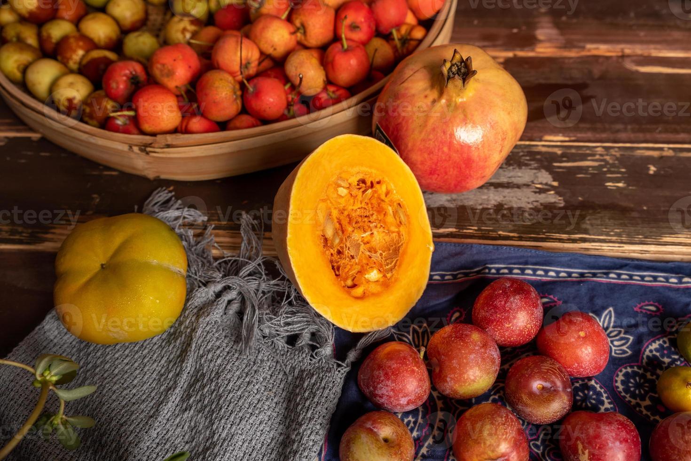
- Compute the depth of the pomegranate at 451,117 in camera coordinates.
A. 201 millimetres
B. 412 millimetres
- B. 412 millimetres
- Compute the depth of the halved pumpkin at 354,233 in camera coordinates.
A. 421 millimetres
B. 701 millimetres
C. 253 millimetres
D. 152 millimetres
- A. 421 millimetres
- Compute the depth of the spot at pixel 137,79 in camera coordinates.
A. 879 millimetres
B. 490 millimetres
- B. 490 millimetres
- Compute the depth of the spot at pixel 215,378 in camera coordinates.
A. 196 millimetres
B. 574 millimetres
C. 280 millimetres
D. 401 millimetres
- D. 401 millimetres
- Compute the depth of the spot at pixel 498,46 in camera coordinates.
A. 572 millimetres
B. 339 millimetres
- A. 572 millimetres
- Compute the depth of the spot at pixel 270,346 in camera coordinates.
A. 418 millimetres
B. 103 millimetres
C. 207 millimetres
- A. 418 millimetres
